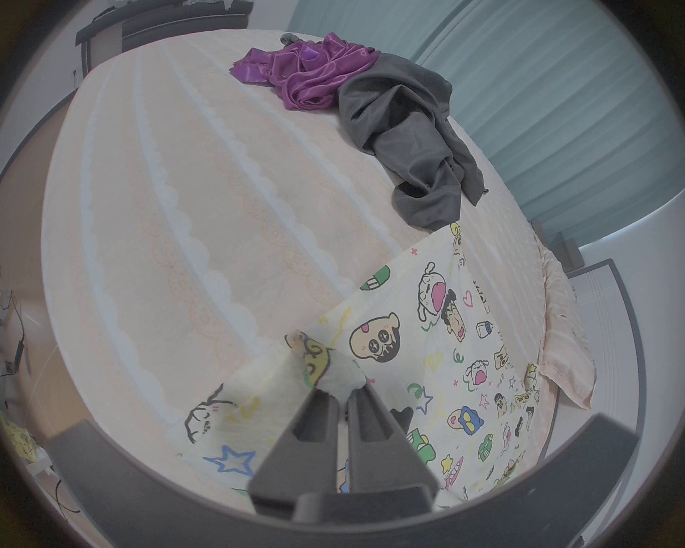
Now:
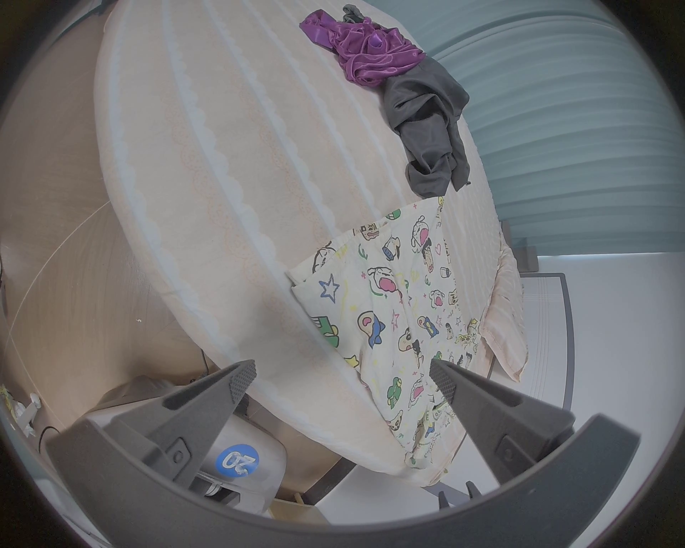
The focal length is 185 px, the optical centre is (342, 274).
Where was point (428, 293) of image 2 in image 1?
[461, 374]
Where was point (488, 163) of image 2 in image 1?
[499, 163]
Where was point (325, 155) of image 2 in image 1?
[238, 219]
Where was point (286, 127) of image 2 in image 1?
[179, 198]
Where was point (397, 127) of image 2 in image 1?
[367, 145]
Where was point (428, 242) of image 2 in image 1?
[450, 296]
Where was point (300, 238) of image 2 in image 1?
[199, 368]
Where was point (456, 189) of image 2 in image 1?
[474, 204]
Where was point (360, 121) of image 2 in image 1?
[305, 151]
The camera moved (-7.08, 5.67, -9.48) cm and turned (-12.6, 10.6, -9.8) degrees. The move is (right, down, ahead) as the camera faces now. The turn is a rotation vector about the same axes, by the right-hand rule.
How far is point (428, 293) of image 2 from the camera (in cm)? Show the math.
Same point in image 1: (461, 374)
Lens distortion: too large to triangulate
Depth by eye ≈ 30.9 cm
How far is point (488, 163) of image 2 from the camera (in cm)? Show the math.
Same point in image 1: (499, 163)
Lens distortion: too large to triangulate
Depth by eye ≈ 101.5 cm
